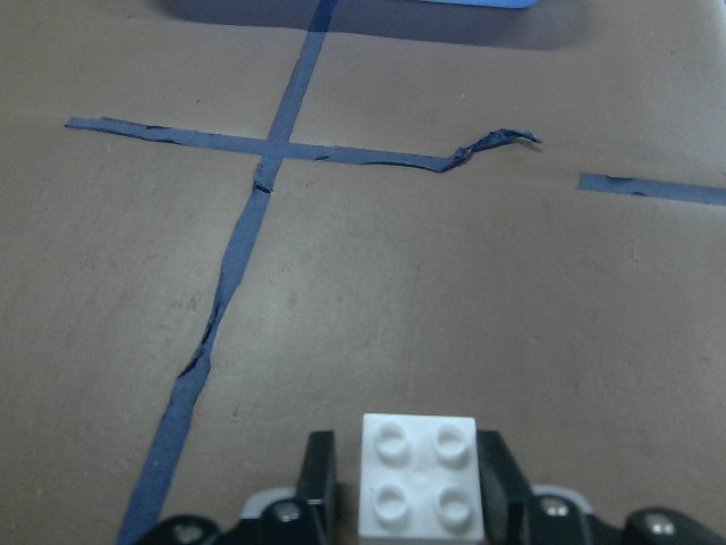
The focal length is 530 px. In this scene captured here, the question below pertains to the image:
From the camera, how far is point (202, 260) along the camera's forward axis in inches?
8.12

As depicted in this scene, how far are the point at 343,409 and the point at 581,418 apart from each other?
0.077 meters

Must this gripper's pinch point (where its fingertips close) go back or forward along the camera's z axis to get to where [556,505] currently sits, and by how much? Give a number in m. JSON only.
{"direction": "back", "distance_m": 0.049}

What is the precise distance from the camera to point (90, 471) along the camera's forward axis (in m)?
0.161

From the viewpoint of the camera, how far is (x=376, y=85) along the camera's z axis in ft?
0.878

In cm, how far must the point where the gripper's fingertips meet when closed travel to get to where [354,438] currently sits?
1.7

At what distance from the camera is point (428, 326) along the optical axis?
18.9cm

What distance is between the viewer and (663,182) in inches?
9.03

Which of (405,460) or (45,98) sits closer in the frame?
(405,460)

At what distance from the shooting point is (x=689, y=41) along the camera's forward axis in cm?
29.0

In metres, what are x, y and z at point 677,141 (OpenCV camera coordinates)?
(0.145, -0.061, 0.244)

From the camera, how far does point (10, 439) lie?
16.7 centimetres

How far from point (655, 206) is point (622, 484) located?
0.393ft

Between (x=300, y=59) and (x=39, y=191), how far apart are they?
5.59 inches

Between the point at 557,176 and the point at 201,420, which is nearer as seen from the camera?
the point at 201,420

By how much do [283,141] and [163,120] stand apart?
60mm

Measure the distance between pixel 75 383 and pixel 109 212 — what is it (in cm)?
7.6

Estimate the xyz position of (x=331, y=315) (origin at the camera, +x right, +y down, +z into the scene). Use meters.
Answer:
(-0.012, 0.015, 0.192)

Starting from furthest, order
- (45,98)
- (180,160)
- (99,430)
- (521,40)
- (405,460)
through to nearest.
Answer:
(521,40) > (45,98) > (180,160) > (99,430) > (405,460)

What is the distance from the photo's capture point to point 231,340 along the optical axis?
7.35 inches

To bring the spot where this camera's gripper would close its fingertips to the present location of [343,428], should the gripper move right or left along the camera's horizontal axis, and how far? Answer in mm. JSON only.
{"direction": "left", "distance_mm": 19}

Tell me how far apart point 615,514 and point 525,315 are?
2.71 inches

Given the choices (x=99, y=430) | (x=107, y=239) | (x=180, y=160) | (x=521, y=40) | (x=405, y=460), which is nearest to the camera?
(x=405, y=460)

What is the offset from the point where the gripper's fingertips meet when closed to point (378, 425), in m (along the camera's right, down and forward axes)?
(-0.008, -0.015, -0.012)

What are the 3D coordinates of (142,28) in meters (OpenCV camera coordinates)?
(-0.126, -0.138, 0.298)

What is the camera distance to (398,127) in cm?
25.0

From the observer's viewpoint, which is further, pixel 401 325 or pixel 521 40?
pixel 521 40
